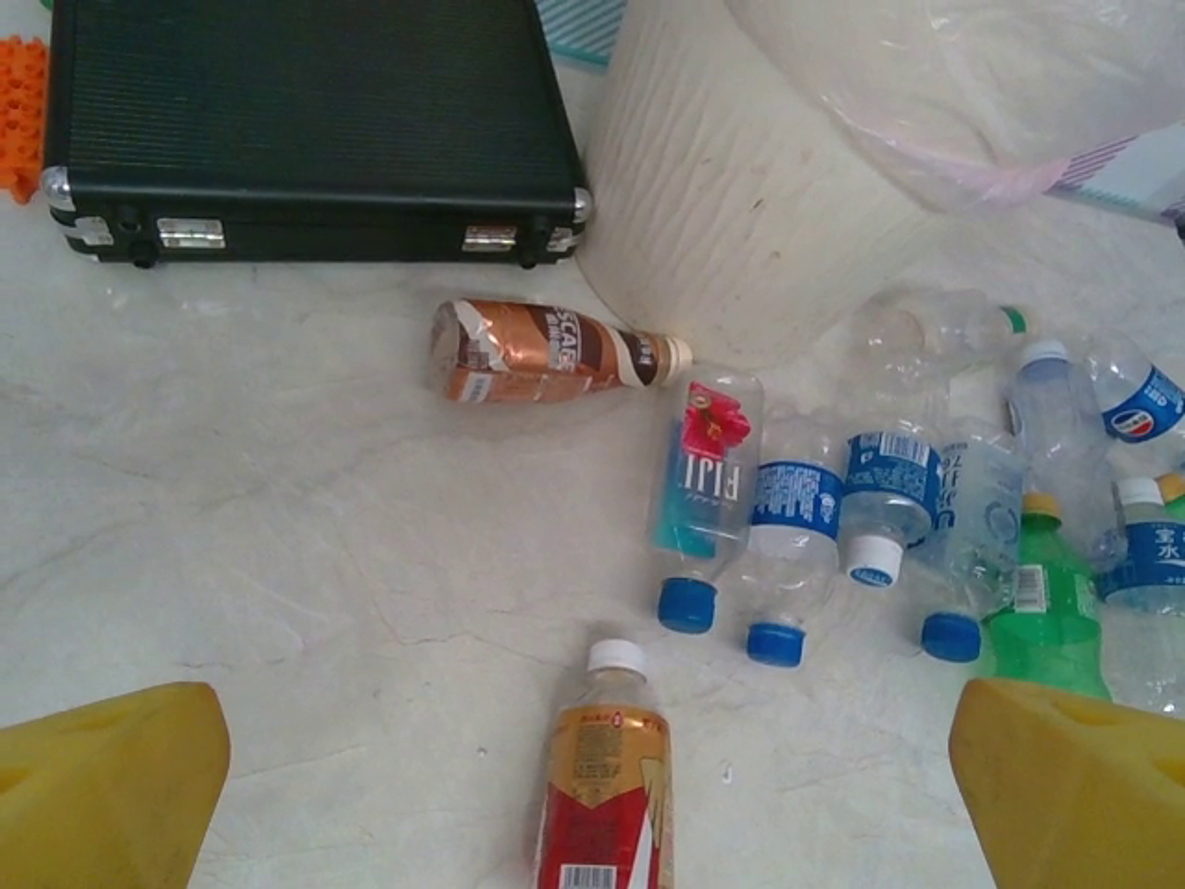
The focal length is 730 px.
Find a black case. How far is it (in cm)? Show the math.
Position in the image: (306, 112)
Edges: (45, 134), (571, 134)
Size in pixels = 571 - 45 = 526 px
Real size ~ 29.3 cm
Distance from the camera = focal length * real size / size in pixels = 730 * 29.3 / 526 = 40.7 cm
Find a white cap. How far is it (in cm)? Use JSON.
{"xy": [617, 656], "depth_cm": 37.9}
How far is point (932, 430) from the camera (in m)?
0.471
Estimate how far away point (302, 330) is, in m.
0.435
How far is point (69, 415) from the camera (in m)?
0.376
